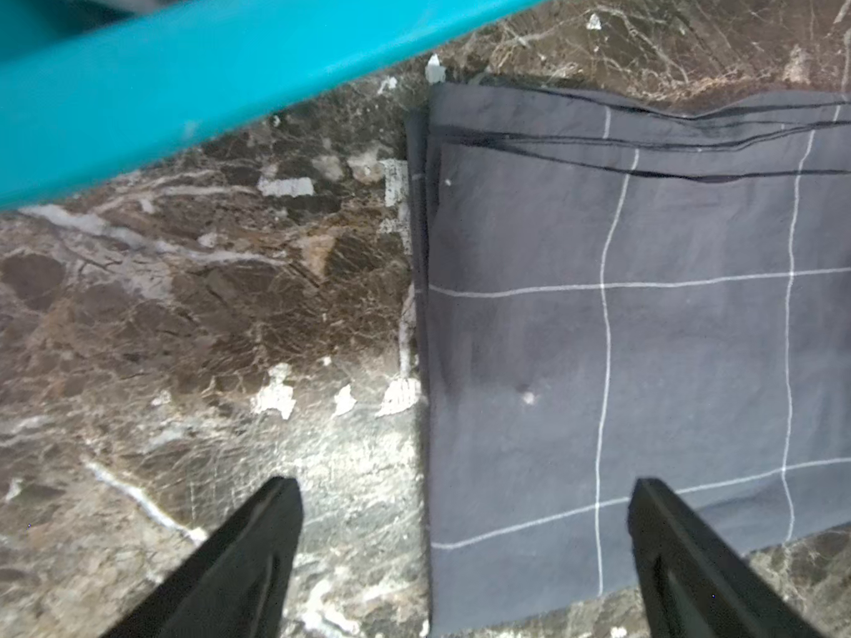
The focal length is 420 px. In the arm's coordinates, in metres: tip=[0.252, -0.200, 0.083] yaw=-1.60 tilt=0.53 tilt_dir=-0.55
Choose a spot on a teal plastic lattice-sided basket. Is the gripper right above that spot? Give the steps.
Teal plastic lattice-sided basket: pixel (25, 103)
Spot straight below the gripper: (417, 399)
Gap right in the image ≈ -0.059 m
Gap up in the image ≈ 0.066 m
Image right, in the arm's axes = (cos(yaw), sin(yaw)) = (cos(-1.60), sin(-1.60)) = (-0.029, -1.000)
Image up, in the arm's axes = (-sin(yaw), cos(yaw)) = (1.000, -0.029)
Move = gap right × image right + gap up × image up = -0.059 × (-0.029, -1.000) + 0.066 × (1.000, -0.029) = (0.068, 0.057) m
Target = tip + move = (0.252, -0.200) + (0.068, 0.057) = (0.320, -0.143) m
Distance to move = √(0.068² + 0.057²) = 0.089 m
Lined up (within 0.02 m)? 0.089 ≥ 0.02, so no
